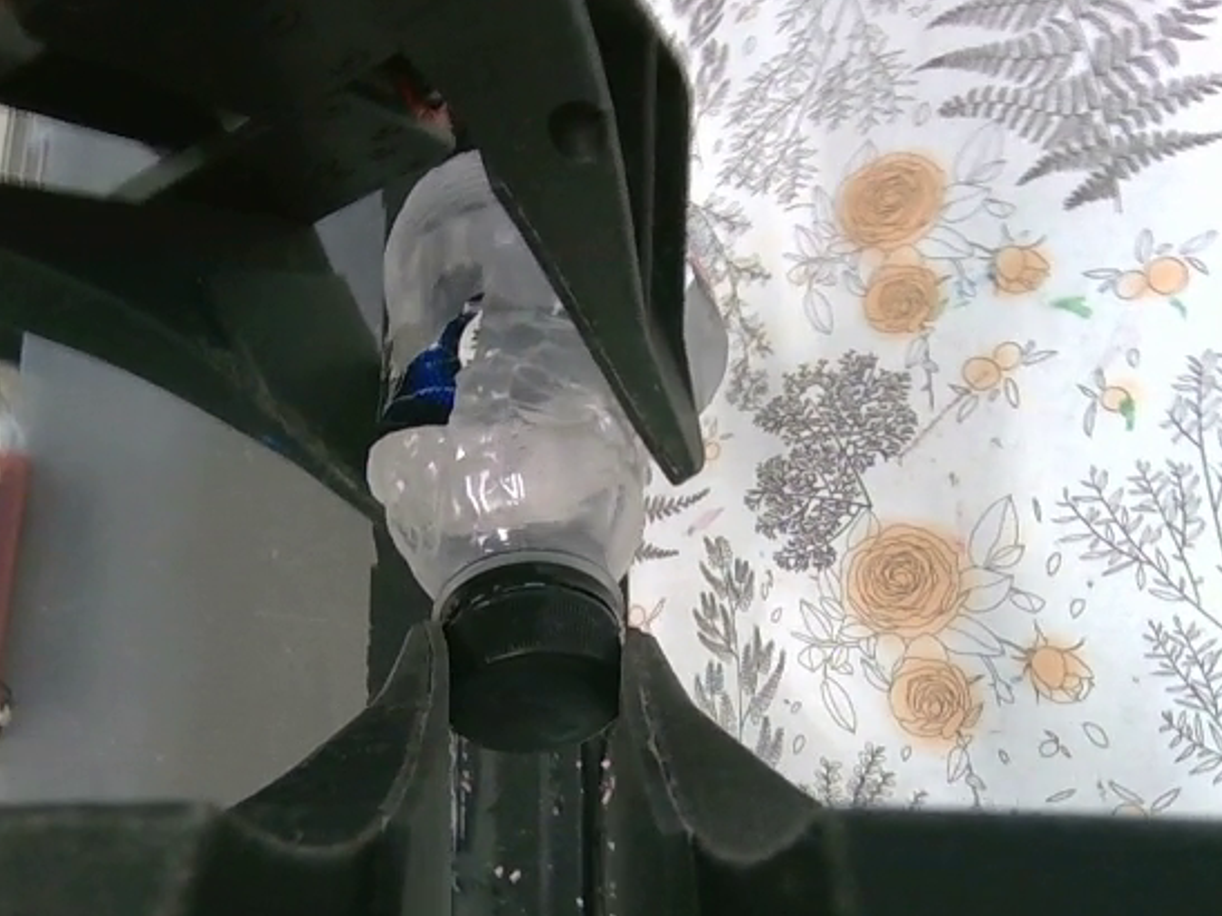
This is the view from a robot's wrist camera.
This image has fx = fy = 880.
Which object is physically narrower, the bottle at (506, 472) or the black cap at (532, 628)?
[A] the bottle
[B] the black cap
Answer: B
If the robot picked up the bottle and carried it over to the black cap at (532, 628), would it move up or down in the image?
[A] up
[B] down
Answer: B
